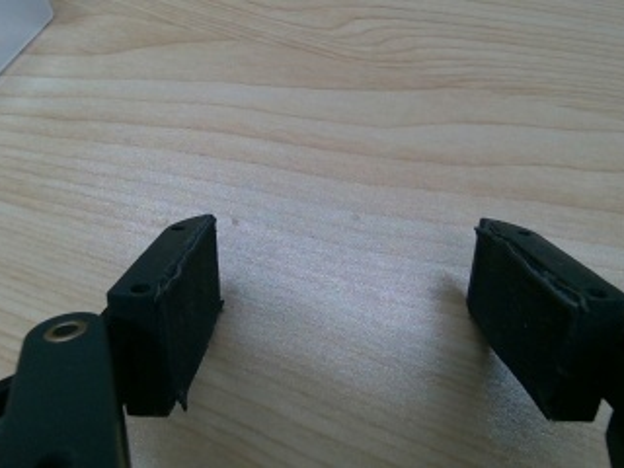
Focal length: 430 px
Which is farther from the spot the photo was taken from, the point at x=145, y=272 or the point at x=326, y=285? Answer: the point at x=326, y=285
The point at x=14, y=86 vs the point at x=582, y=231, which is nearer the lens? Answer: the point at x=582, y=231
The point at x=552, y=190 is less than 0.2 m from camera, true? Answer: yep
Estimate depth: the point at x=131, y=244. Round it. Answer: ~0.11 m
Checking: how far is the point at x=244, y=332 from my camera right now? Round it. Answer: ~0.10 m
